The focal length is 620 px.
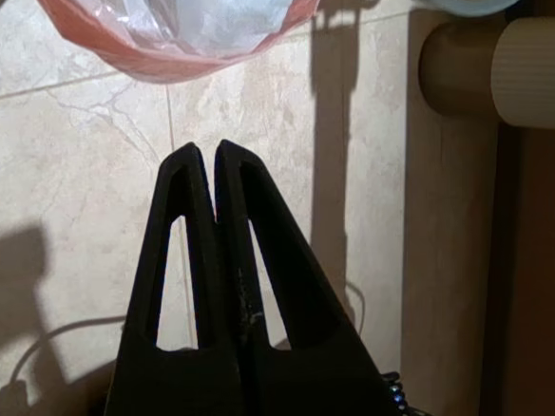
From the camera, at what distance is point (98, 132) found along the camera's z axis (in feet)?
1.619

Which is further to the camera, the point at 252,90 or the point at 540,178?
the point at 540,178

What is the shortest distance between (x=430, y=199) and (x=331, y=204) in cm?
29.1

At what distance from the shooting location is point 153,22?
0.165m

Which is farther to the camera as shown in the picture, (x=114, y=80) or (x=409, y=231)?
(x=409, y=231)

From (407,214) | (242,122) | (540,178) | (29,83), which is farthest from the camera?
(540,178)

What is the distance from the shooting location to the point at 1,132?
0.419 metres

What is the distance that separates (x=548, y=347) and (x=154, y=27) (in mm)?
1267

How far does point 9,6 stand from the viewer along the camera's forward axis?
408 mm

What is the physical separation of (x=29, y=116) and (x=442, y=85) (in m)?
0.665

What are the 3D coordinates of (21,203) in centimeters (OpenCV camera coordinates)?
(-19.5, -0.3, 44.2)

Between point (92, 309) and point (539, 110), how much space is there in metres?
0.649

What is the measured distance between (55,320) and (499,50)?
68.6cm

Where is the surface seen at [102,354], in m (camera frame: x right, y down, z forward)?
(-0.158, 0.132, 0.537)

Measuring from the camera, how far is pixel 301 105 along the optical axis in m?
0.723

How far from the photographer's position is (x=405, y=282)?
40.09 inches

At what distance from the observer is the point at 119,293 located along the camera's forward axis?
544mm

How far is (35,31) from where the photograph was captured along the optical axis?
42.9cm

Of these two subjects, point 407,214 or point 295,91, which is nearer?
point 295,91

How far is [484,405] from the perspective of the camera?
1.386m

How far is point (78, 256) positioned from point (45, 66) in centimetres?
15.9

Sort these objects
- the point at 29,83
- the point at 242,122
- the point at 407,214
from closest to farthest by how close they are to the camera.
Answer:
the point at 29,83
the point at 242,122
the point at 407,214

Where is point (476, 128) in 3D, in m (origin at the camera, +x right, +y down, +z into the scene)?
(0.329, -0.138, 1.143)
